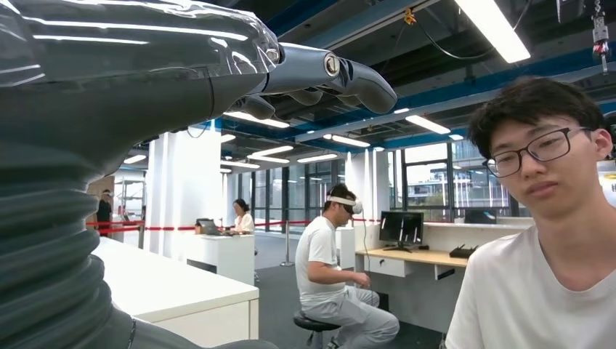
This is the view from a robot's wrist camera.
what depth is the surface at (348, 318) at
(in m) Digits only.
1.76
